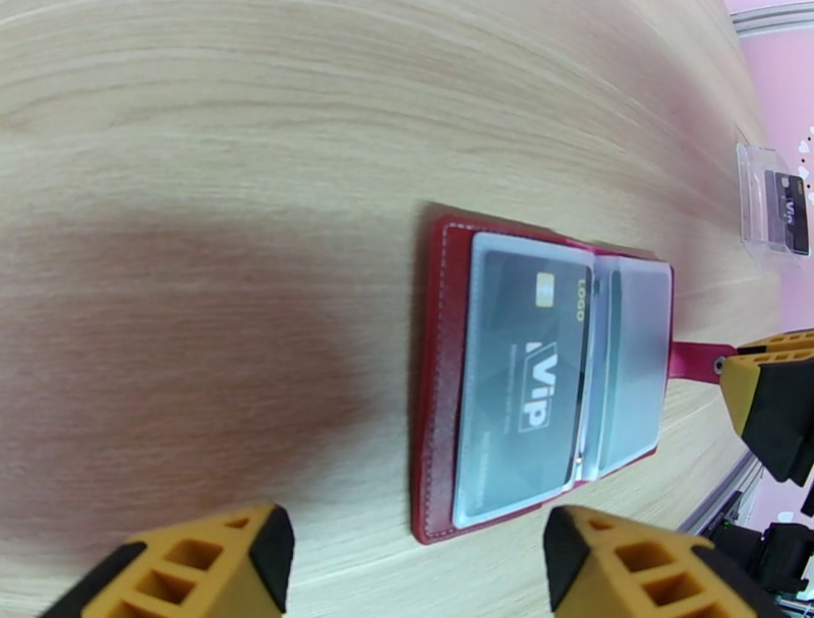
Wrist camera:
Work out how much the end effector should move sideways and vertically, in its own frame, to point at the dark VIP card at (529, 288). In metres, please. right 0.036, then up 0.032
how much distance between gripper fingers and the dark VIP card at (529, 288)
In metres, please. 0.080
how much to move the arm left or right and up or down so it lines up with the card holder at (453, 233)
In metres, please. right 0.010, then up 0.050
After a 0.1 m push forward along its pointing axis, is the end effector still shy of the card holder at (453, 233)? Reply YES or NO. NO
